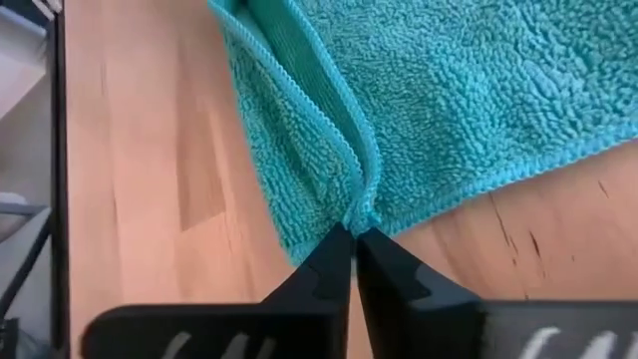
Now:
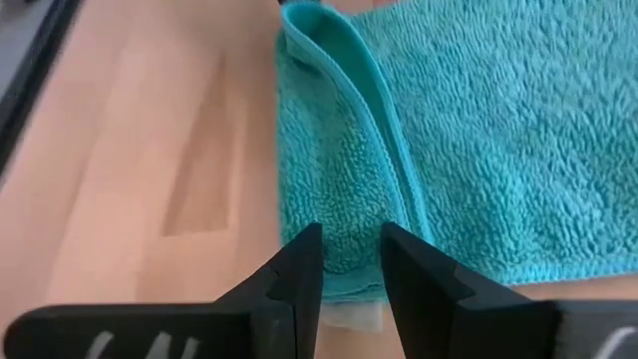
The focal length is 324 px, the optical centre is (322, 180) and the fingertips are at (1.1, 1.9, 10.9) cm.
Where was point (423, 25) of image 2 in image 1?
out of view
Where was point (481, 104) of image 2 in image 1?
[429, 0]
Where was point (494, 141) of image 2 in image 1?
[448, 37]
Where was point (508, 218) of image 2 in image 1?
[473, 120]
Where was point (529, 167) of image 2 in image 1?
[492, 54]
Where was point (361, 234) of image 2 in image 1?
[328, 198]
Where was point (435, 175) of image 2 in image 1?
[392, 100]
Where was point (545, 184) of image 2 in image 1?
[513, 69]
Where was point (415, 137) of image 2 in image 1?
[363, 66]
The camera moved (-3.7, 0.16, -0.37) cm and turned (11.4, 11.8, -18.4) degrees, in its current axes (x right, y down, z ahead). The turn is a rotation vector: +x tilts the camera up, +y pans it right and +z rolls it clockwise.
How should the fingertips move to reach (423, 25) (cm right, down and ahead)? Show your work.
In image 1: out of view, so can't triangulate
Depth ~ 14.1 cm
Right of the camera = (x - centre x) * depth / focal length = (423 - 322) * 14.1 / 324 = 4.4 cm
Down from the camera = (y - centre y) * depth / focal length = (25 - 180) * 14.1 / 324 = -6.7 cm
From the fingertips = (right, down, depth) - fingertips = (4.4, -6.7, 14.1) - (1.1, 1.9, 10.9) = (3.3, -8.6, 3.2) cm
If I closed now, would that point be between the fingertips? no
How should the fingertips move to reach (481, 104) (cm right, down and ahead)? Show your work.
In image 1: (429, 0)
Lens distortion: small
Corrected for the turn = (429, 0) rotated by (-11.4, -11.8, 18.4) degrees = (389, 110)
Parallax in x = 389 - 481 = -92 px
Pixels from centre = 389 - 322 = 67 px
Depth = (focal length * move right - pixels from centre * move ahead) / parallax = (324 * (-3.7) - 67 * (-0.37)) / (-92) = (-1198.8 - (-24.79)) / (-92) = -1174.01 / (-92) = 12.8 cm
Right of the camera = (x - centre x) * depth / focal length = (481 - 322) * 12.8 / 324 = 6.3 cm
Down from the camera = (y - centre y) * depth / focal length = (104 - 180) * 12.8 / 324 = -3.0 cm
From the fingertips = (right, down, depth) - fingertips = (6.3, -3.0, 12.8) - (1.1, 1.9, 10.9) = (5.2, -4.9, 1.9) cm
If I closed now, would that point be between the fingertips? no
